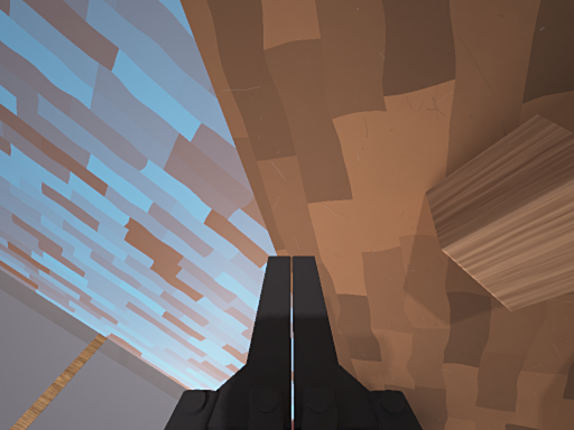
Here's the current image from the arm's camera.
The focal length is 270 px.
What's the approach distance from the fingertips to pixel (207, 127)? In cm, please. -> Approx. 7.2 centimeters.
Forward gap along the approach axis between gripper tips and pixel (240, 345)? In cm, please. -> Approx. 11.6 centimeters.
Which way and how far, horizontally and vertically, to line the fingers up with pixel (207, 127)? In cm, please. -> Adjust 5.0 centimeters left and 5.1 centimeters up.
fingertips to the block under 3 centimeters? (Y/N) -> N.
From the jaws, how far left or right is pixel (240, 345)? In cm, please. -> I'd say 5.5 centimeters left.
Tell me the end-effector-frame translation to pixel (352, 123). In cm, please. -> Pixel (352, 123) is 3.0 centimeters right, 5.6 centimeters up and 4.8 centimeters forward.
